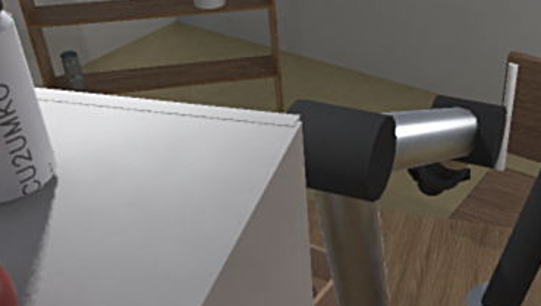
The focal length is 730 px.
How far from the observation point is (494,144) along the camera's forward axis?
1.05 meters

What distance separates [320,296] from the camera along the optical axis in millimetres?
1230

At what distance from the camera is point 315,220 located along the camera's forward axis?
5.027 ft

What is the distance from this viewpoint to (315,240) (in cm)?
147.5

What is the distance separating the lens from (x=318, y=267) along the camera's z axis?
4.456 ft
